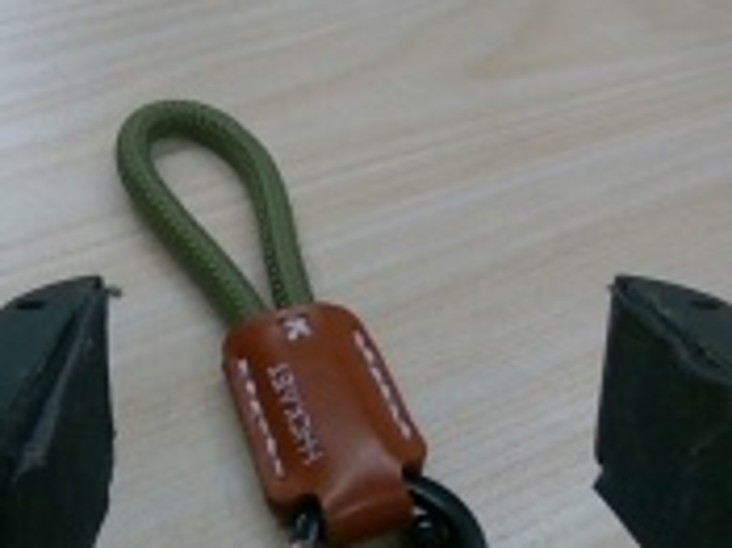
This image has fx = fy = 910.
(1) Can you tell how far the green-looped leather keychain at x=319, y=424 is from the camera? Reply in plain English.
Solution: Measured from the camera, the green-looped leather keychain at x=319, y=424 is 13.5 centimetres away.
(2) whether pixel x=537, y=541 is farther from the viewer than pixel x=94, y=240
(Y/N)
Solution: N
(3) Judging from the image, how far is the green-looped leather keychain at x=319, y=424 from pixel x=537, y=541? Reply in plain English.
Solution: distance from the green-looped leather keychain at x=319, y=424 to pixel x=537, y=541 is roughly 3.8 centimetres
